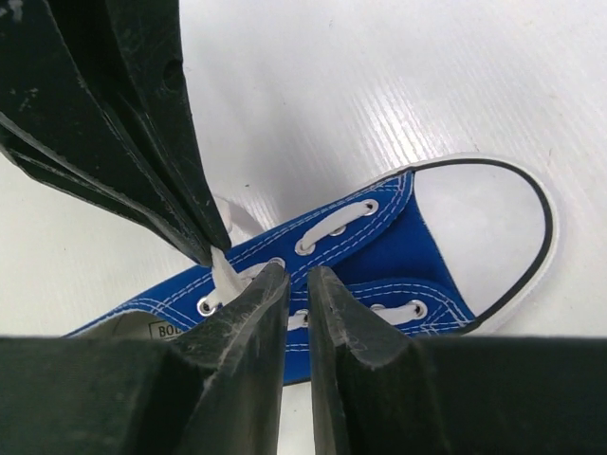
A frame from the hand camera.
**what depth is the spot at pixel (211, 21) at
Answer in cm. Round it. Leave out the unit.**
28

**I need to know which of the spot at pixel (537, 203) and the spot at pixel (150, 282) is farther from the camera.**
spot at pixel (150, 282)

**What's the z-distance of the spot at pixel (592, 51) from the camera, in cm? Round it. Leave out the unit.**
20

**Can you tell how much farther the camera is from the spot at pixel (511, 331) than from the spot at pixel (41, 401), in cm? Round it. Leave out the unit.**
17

**Find the depth of the spot at pixel (174, 269). Answer in cm. Round it. Leave out the unit.**
26

**How far is the spot at pixel (211, 21) from the spot at pixel (537, 203), in cm? Round it. Leave out the unit.**
24

